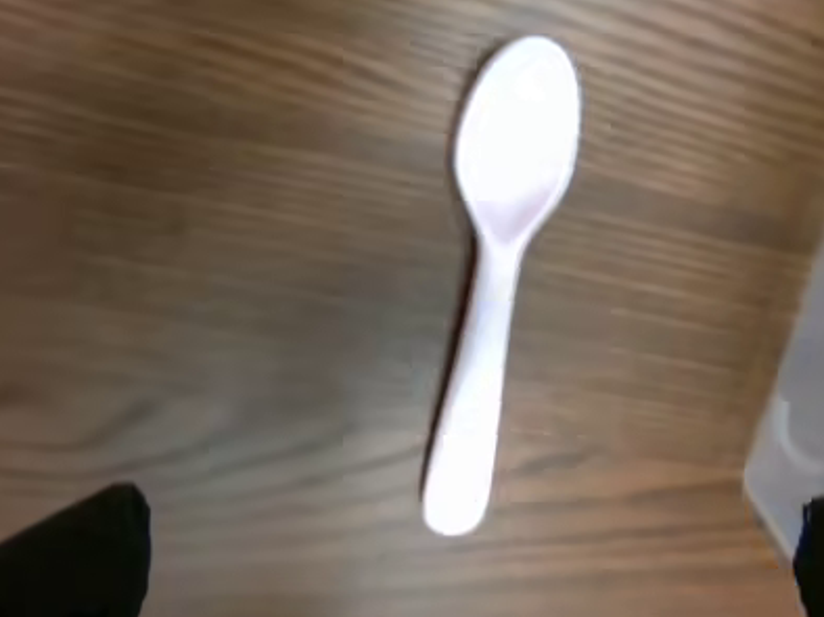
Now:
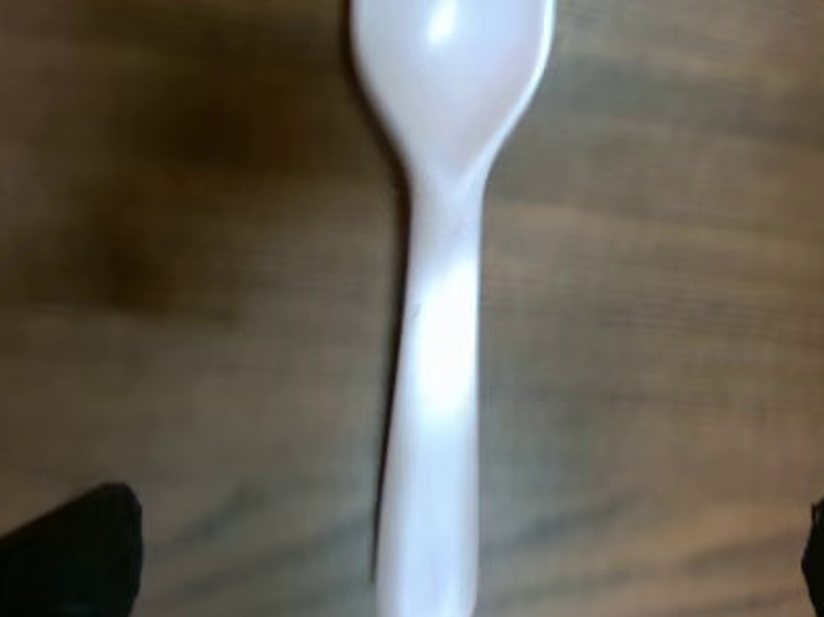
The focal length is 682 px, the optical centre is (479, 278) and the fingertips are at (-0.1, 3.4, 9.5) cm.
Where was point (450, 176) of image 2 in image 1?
[502, 243]
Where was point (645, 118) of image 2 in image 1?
[624, 215]
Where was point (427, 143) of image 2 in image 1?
[490, 223]
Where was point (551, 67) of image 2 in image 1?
[570, 182]
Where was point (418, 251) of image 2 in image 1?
[477, 285]
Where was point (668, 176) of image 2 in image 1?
[635, 251]
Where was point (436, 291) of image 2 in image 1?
[485, 310]
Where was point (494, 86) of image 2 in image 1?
[534, 192]
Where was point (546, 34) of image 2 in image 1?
[568, 164]
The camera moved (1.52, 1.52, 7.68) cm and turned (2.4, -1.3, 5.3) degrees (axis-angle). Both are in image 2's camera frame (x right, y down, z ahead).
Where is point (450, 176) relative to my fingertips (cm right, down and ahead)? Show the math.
Same point in image 1: (502, 243)
Lens distortion: small
Without the rotation = (502, 243) rotated by (-2.4, 1.3, -5.3) degrees = (515, 269)
Shift in y = 269 − 176 = 93 px
Pixels from centre = 269 − 278 = -9 px
Depth = (focal length × move down − pixels from centre × move ahead) / shift = (682 × 1.52 − (-9) × 7.68) / 93 = (1036.64 − (-69.12)) / 93 = 1105.76 / 93 = 11.9 cm
Right of the camera = (x − centre x) × depth / focal length = (450 − 479) × 11.9 / 682 = -0.5 cm
Down from the camera = (y − centre y) × depth / focal length = (176 − 278) × 11.9 / 682 = -1.8 cm
From the fingertips = (right, down, depth) − fingertips = (-0.5, -1.8, 11.9) − (-0.1, 3.4, 9.5) = (-0.4, -5.2, 2.4) cm
Is that point where the fingertips would close? no
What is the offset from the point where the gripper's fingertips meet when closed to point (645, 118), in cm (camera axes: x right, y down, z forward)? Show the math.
Same point in image 1: (624, 215)
Lens distortion: small
Without the rotation = (624, 215) rotated by (-2.4, 1.3, -5.3) degrees = (635, 230)
Shift in y = 230 − 118 = 112 px
Pixels from centre = 230 − 278 = -48 px
Depth = (focal length × move down − pixels from centre × move ahead) / shift = (682 × 1.52 − (-48) × 7.68) / 112 = (1036.64 − (-368.64)) / 112 = 1405.28 / 112 = 12.5 cm
Right of the camera = (x − centre x) × depth / focal length = (645 − 479) × 12.5 / 682 = 3.0 cm
Down from the camera = (y − centre y) × depth / focal length = (118 − 278) × 12.5 / 682 = -2.9 cm
From the fingertips = (right, down, depth) − fingertips = (3.0, -2.9, 12.5) − (-0.1, 3.4, 9.5) = (3.1, -6.3, 3.0) cm
Is that point where the fingertips would close? no
